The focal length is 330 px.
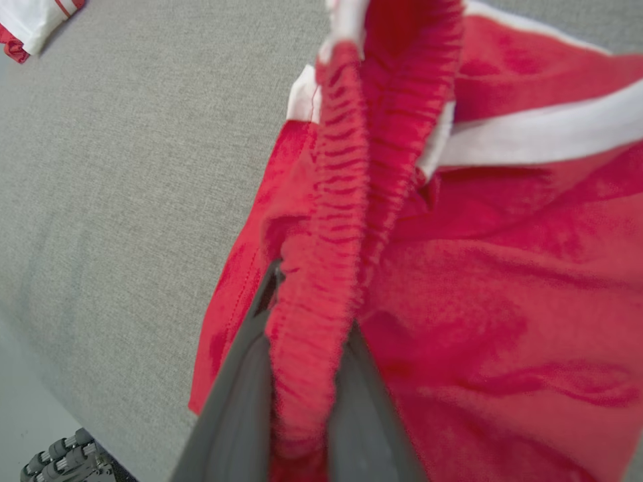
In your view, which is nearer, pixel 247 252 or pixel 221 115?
pixel 247 252

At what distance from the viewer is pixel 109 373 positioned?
184 millimetres

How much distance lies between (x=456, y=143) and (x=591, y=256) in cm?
5.8

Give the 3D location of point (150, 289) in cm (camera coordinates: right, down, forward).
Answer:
(-9.9, 2.8, 18.2)

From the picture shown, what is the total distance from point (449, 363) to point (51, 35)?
465mm

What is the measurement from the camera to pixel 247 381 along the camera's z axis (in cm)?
6.4

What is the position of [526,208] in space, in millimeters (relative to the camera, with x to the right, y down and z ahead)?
(72, -11, 124)

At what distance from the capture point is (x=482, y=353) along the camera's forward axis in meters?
0.119

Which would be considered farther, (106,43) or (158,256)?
(106,43)

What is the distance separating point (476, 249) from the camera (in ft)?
0.403

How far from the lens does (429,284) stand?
0.413ft

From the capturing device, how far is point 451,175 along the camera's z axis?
129 mm

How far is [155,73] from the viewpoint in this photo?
22.8 centimetres

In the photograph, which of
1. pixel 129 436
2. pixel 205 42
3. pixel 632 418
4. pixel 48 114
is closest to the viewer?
pixel 632 418

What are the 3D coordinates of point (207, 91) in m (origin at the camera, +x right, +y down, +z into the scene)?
(-0.073, -0.097, 0.205)

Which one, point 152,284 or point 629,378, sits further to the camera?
point 152,284

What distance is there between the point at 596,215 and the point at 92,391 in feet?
0.865

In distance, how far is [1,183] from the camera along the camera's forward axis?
0.858 ft

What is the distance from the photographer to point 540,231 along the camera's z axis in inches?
4.86

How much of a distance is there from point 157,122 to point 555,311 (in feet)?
0.772

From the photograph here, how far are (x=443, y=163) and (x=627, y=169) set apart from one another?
60 millimetres

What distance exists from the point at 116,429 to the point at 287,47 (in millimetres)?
248

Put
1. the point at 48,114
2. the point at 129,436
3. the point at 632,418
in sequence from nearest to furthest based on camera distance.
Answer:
the point at 632,418 < the point at 129,436 < the point at 48,114
